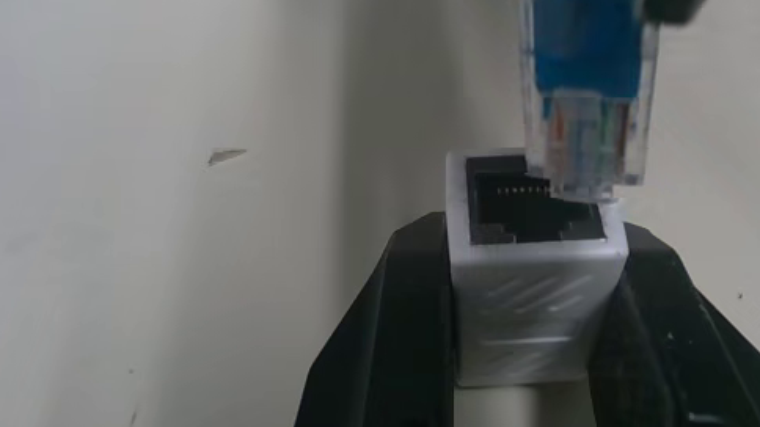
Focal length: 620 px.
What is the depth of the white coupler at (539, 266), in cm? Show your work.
Physical span ~ 2.0 cm
Opposite edges: (451, 272), (625, 261)
Span in the image = sqrt((625 - 451)**2 + (272 - 261)**2) = 174 px
Distance from the camera = focal length * physical span / span in the image = 620 * 2.0 / 174 = 7.1 cm
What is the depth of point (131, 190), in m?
0.121
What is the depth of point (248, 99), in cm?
13.6
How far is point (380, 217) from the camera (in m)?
0.117
